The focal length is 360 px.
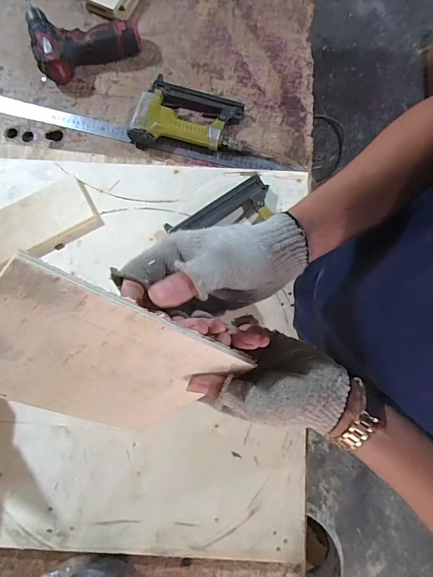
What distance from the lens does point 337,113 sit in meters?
1.409

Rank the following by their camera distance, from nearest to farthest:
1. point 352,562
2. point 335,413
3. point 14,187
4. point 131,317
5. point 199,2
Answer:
point 131,317, point 335,413, point 14,187, point 199,2, point 352,562

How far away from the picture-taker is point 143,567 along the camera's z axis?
2.030 feet

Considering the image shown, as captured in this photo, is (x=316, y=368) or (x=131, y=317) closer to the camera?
(x=131, y=317)

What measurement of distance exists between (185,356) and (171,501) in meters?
0.412

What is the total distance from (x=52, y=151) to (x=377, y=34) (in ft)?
4.877

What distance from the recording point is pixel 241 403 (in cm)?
30.6

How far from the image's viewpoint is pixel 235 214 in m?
0.628

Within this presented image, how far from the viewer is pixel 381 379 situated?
0.357 meters

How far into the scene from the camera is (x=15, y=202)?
2.068 ft

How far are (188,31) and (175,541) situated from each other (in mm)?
917

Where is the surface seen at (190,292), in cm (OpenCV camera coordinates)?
(-1.9, 0.2, 26.4)

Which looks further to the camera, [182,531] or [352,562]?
[352,562]

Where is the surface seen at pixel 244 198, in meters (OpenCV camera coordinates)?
(0.050, -0.158, 0.618)

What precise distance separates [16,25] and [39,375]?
0.792 meters

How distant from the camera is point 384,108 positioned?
1.399m

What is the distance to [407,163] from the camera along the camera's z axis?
1.113ft

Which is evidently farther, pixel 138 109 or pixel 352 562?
pixel 352 562

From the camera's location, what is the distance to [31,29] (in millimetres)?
670

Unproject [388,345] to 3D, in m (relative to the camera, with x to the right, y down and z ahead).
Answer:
(0.161, 0.052, 0.335)

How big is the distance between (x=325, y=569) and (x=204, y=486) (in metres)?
0.772

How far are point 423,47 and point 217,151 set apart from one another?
4.424 ft

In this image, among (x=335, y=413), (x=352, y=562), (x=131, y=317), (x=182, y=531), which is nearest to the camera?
(x=131, y=317)
